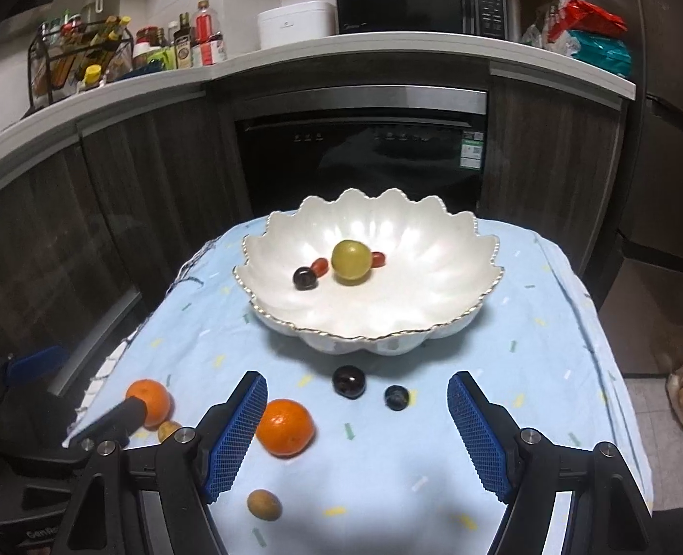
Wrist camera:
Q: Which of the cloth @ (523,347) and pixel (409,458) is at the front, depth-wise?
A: pixel (409,458)
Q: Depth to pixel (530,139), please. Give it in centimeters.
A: 47.0 centimeters
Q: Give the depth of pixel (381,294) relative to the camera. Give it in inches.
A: 12.9 inches
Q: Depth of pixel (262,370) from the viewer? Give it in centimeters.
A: 26.3 centimeters
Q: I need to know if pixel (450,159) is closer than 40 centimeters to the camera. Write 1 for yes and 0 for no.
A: 0
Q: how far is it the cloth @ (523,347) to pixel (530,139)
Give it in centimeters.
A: 46.2 centimeters
